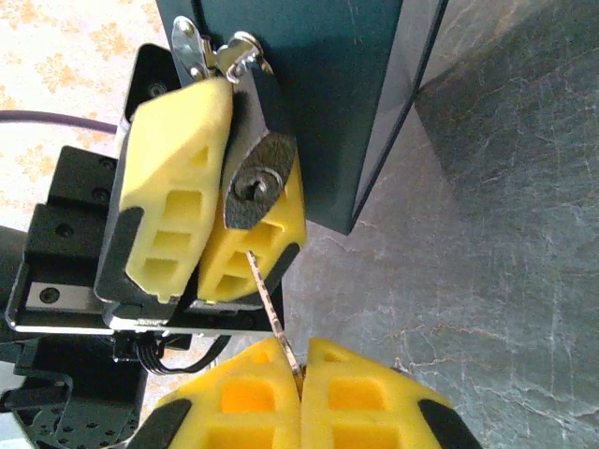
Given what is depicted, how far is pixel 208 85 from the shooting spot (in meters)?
0.093

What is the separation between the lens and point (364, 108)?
10.0cm

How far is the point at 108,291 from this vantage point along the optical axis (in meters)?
0.112

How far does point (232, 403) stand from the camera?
0.235 ft

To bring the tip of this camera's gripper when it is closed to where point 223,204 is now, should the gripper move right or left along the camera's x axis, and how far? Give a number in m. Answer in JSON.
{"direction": "left", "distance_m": 0.023}

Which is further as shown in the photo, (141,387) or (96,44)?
(96,44)

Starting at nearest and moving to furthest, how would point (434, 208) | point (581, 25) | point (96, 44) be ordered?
point (581, 25) < point (434, 208) < point (96, 44)

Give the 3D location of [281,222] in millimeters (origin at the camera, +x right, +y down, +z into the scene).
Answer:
(-7, 0, 112)

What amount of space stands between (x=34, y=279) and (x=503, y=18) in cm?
23.3

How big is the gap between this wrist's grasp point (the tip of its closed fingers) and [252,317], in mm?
61

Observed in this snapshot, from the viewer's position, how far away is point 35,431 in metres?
0.229

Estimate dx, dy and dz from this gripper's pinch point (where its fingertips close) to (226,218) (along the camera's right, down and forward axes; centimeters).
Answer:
(-2.1, -3.6, 0.4)

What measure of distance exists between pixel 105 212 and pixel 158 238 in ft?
0.179

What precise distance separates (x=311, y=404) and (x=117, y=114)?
64.1cm

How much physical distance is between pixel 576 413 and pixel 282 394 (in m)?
0.104

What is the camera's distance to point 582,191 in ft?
0.411

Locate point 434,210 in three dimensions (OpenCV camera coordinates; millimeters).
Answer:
(70, -6, 195)

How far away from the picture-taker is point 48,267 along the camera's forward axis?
0.426 feet

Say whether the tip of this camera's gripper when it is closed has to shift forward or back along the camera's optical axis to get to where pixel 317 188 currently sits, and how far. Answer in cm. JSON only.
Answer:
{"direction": "forward", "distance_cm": 4.4}

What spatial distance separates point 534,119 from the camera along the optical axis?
14.9cm

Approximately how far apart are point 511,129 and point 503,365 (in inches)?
3.88

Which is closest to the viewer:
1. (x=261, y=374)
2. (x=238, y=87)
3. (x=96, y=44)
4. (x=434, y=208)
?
(x=261, y=374)

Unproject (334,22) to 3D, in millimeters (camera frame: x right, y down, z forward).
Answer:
(8, -48, 88)

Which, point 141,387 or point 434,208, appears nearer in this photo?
point 434,208

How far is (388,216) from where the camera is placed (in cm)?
23.4

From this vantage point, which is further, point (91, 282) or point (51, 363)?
point (51, 363)

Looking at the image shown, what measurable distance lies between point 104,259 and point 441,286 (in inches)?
5.76
